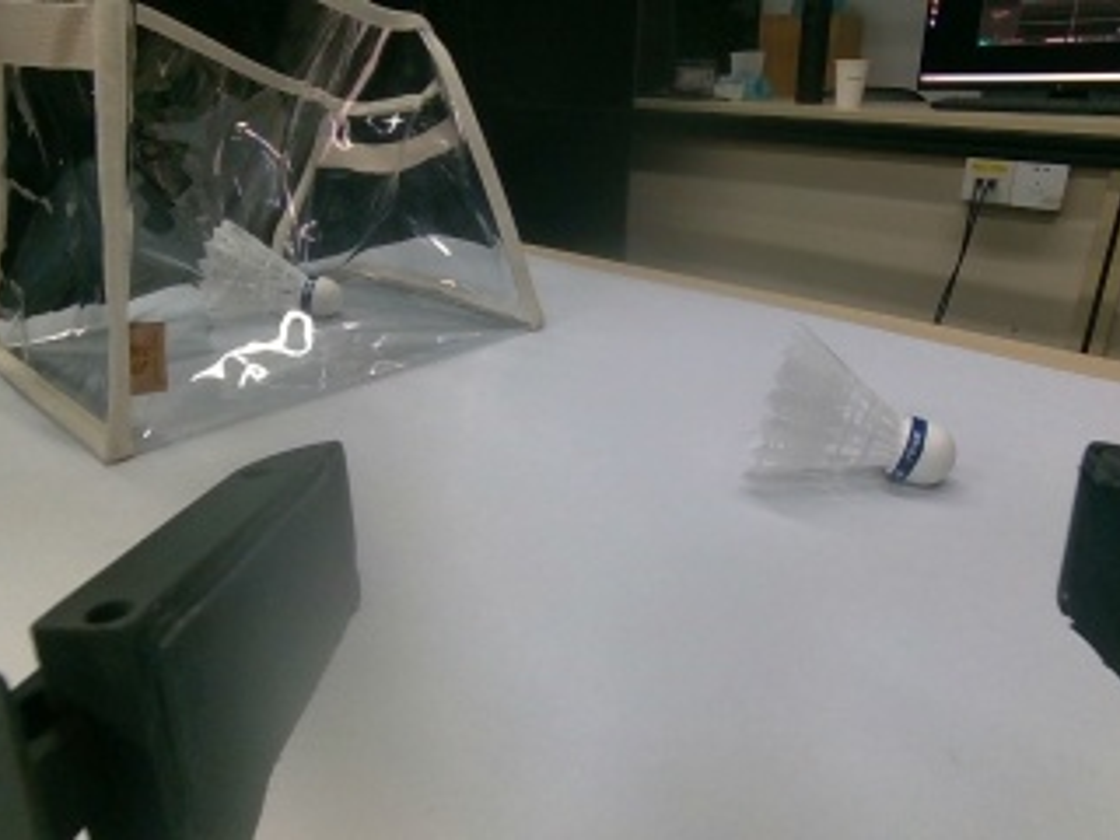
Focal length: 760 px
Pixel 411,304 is 19 millimetres above the tabletop.
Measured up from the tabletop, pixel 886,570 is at 0 millimetres.
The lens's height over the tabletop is 153 millimetres.
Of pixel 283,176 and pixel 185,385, pixel 283,176 is higher.
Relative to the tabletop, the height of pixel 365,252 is 55 millimetres.
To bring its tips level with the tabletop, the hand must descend 100 millimetres.
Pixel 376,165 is 102 millimetres above the tabletop.
